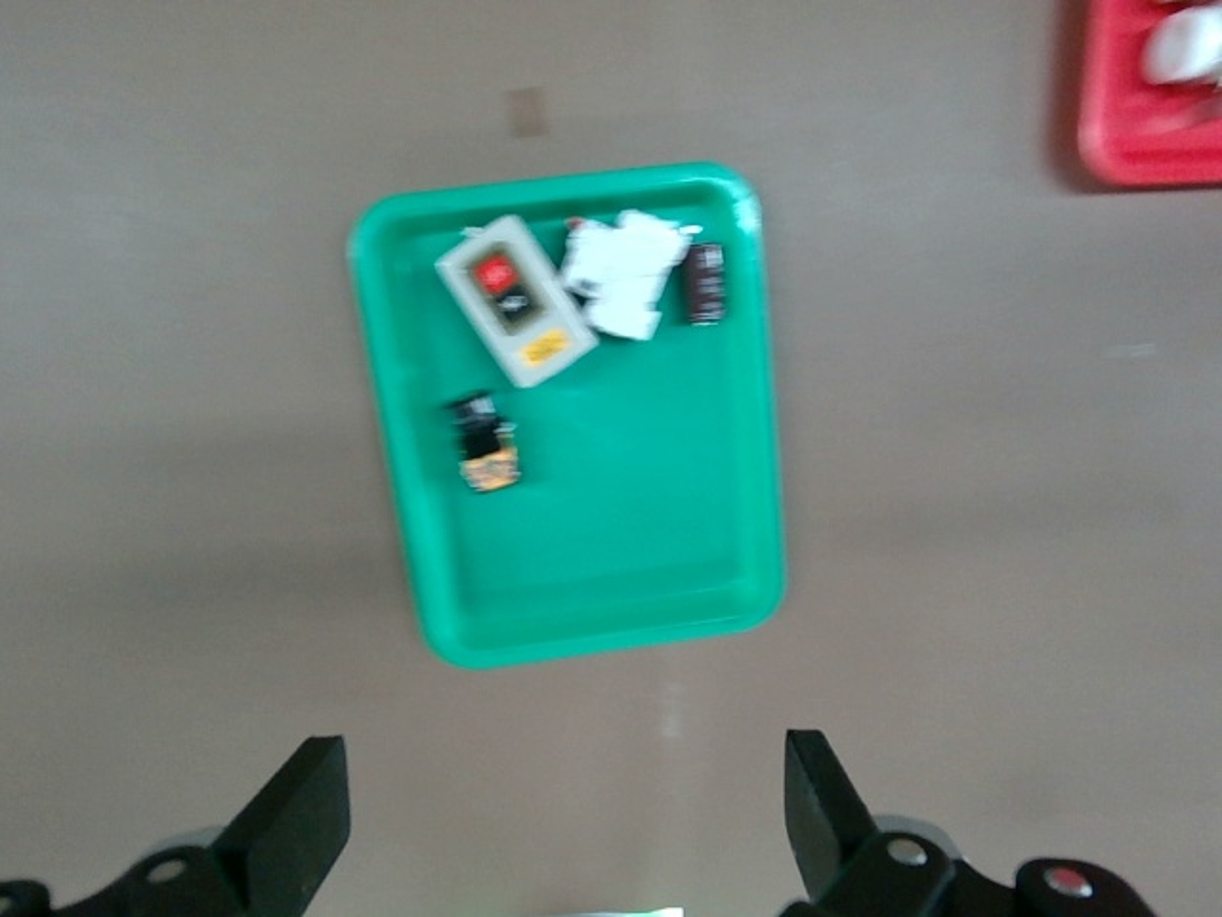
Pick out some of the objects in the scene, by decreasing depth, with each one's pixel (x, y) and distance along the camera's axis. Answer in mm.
1. green plastic tray: [646, 509]; 552 mm
2. red plastic tray: [1133, 130]; 517 mm
3. black and orange battery: [487, 449]; 507 mm
4. dark cylindrical battery: [703, 264]; 486 mm

